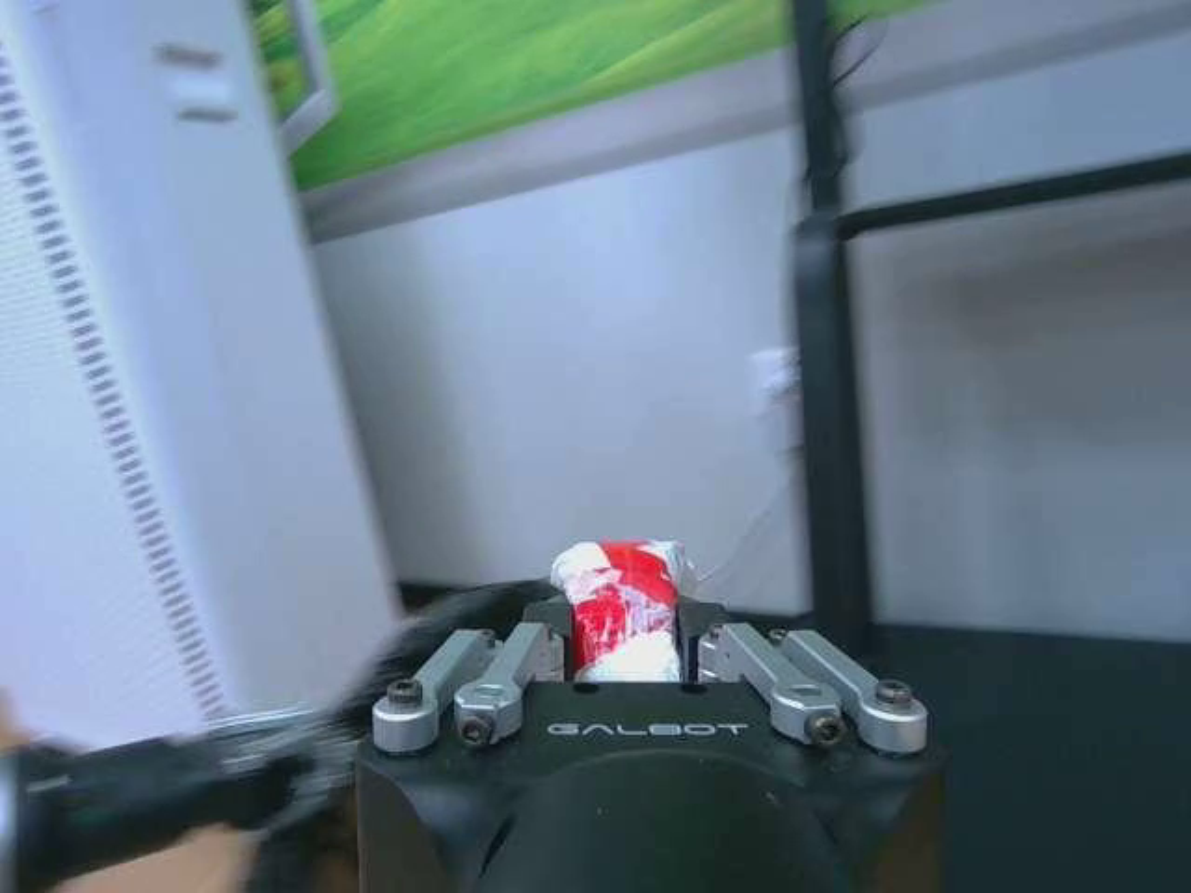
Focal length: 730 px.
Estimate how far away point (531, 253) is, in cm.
93.0
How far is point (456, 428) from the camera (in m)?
1.08
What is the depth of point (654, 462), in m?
0.94
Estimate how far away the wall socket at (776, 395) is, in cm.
85.9
